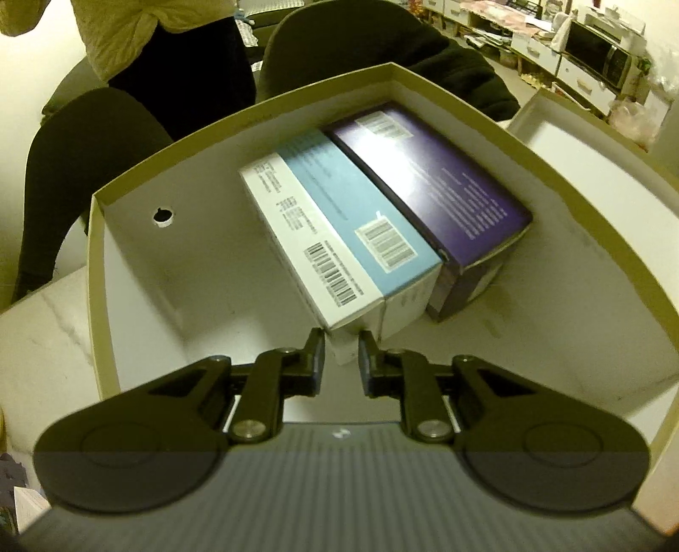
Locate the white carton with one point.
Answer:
(309, 251)

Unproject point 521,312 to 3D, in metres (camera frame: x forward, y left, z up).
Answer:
(0.203, -0.132, -0.037)

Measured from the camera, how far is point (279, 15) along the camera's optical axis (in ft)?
6.84

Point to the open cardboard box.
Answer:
[96,271]

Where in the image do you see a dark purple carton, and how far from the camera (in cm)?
[441, 187], 17.1 cm

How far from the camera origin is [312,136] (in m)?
0.21

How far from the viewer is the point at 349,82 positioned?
0.21m

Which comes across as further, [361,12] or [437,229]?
[361,12]

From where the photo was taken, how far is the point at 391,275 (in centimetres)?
14.7

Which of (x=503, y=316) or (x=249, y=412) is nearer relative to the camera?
(x=249, y=412)

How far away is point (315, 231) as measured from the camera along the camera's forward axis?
0.16 metres

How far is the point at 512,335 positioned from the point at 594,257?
85 mm

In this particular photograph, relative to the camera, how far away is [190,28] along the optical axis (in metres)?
0.44

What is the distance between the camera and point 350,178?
184 millimetres

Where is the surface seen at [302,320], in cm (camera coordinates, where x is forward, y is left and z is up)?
(22.1, 2.8, -4.2)

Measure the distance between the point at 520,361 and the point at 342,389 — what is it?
0.12 meters

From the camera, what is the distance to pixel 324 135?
0.684 feet

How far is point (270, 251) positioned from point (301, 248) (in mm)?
107

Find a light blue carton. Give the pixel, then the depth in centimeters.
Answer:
(361,212), 16.9 centimeters

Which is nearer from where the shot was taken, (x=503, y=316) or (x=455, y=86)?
(x=503, y=316)

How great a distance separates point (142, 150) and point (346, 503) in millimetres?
616
